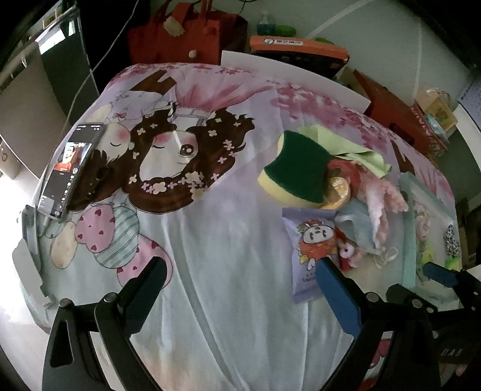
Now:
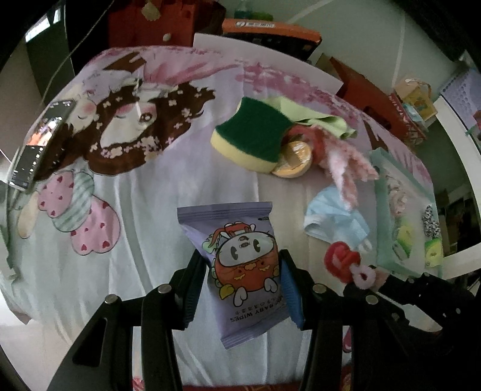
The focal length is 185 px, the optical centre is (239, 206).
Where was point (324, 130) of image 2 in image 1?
[363, 166]
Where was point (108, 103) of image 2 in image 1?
[143, 130]
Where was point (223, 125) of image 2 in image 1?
[271, 165]
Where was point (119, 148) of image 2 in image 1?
[162, 183]
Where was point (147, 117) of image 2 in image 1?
[189, 150]
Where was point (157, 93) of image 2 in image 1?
[195, 120]
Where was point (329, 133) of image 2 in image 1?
[367, 170]
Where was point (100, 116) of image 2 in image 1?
[136, 145]
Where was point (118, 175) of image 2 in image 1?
[165, 214]
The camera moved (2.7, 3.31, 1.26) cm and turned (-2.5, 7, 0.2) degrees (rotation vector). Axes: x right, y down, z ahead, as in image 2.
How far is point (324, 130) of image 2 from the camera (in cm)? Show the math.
In image 1: (363, 166)
Lens distortion: too large to triangulate
Depth by eye ≈ 19.5 cm
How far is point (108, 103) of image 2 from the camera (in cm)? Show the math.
In image 1: (143, 130)
Lens distortion: too large to triangulate
Depth by eye ≈ 19.1 cm
